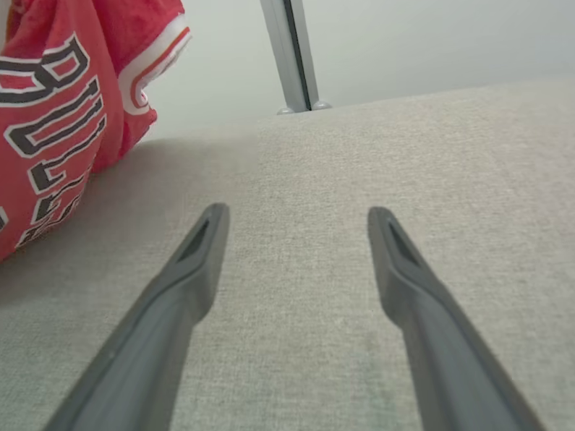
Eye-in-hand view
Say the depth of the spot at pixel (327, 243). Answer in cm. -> about 20.9 cm
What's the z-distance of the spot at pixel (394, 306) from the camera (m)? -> about 0.083 m
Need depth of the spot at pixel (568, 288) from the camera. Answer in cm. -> about 15.8 cm
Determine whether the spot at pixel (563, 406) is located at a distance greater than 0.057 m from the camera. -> yes
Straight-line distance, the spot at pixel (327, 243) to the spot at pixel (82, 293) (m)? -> about 0.154 m
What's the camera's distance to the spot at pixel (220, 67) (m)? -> about 0.641 m
